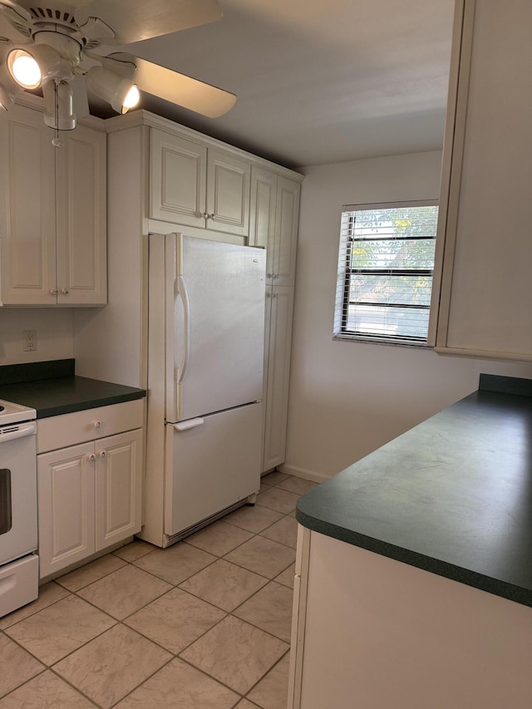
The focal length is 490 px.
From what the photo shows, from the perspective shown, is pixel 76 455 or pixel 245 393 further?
pixel 245 393

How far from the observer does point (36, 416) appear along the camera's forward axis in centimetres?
220

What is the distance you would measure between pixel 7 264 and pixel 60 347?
0.74m

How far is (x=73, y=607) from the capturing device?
2254mm

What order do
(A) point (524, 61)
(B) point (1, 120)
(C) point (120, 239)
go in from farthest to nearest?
1. (C) point (120, 239)
2. (B) point (1, 120)
3. (A) point (524, 61)

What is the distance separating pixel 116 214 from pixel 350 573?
2.27m

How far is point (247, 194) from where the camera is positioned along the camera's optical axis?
10.7ft

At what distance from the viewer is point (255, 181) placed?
3316 millimetres

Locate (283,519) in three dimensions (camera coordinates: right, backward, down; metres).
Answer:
(0.12, -3.24, 1.08)

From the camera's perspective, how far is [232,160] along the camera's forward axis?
3.09 meters

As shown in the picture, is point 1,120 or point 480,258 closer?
point 480,258

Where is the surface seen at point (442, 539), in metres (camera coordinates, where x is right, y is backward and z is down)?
(0.39, -1.10, 0.41)

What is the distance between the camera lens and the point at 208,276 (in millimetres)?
2734

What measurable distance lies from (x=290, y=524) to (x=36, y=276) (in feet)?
6.88

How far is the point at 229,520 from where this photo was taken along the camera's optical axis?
320 cm

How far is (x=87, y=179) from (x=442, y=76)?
1826 mm

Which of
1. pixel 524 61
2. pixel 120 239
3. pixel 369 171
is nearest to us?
pixel 524 61

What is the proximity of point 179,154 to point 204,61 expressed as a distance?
684mm

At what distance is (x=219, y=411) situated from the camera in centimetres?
298

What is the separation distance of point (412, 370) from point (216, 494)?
1.56m

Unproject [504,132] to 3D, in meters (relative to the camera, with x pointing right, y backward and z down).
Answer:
(0.46, -0.95, -0.43)

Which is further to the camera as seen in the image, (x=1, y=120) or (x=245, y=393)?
(x=245, y=393)

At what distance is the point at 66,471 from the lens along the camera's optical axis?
2.36 m
